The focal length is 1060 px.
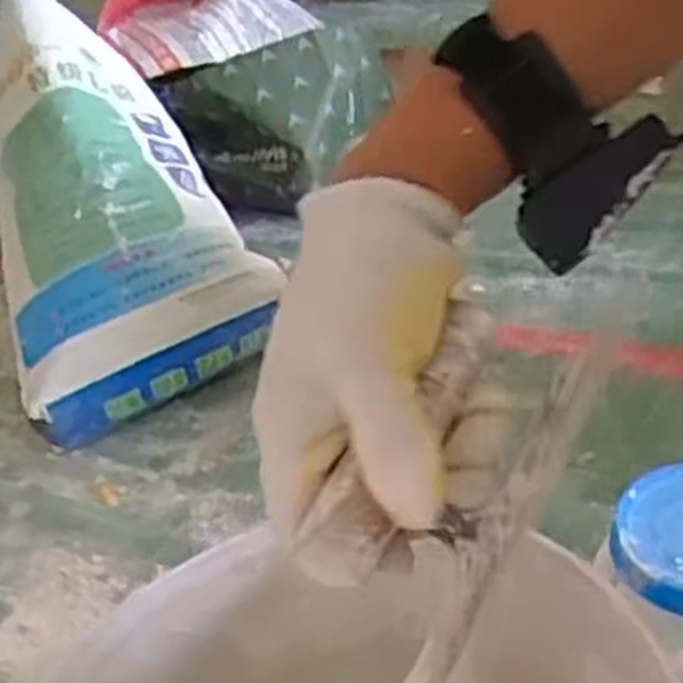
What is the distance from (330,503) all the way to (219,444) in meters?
0.764

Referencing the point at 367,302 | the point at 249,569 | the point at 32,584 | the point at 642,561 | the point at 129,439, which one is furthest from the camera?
the point at 129,439

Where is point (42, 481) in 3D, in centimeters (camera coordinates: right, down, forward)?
(-29.4, 13.6, 112.0)

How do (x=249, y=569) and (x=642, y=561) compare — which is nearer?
(x=249, y=569)

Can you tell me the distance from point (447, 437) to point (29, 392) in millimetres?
761

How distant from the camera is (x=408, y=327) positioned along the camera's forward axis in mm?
381

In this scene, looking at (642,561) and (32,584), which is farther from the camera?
(32,584)

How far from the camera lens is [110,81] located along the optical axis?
1208 mm

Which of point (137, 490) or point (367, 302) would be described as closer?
point (367, 302)

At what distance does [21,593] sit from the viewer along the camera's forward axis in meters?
1.014

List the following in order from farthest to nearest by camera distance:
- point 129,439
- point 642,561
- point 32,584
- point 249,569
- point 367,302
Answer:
point 129,439, point 32,584, point 642,561, point 249,569, point 367,302

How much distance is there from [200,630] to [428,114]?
29.7 centimetres

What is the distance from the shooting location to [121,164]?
3.678 feet

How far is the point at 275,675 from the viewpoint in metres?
0.597

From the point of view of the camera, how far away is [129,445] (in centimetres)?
114.5

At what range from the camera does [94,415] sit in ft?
3.666

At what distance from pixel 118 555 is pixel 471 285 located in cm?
47.3

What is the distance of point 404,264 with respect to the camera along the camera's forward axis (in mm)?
384

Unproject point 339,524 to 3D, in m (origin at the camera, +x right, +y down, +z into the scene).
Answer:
(0.000, 0.062, 0.372)

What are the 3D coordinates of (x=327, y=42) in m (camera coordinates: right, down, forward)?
(-0.018, -0.383, 1.335)

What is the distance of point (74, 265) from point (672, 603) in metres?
0.699

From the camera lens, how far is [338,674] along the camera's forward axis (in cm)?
60.8

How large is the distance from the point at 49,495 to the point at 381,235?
801 millimetres
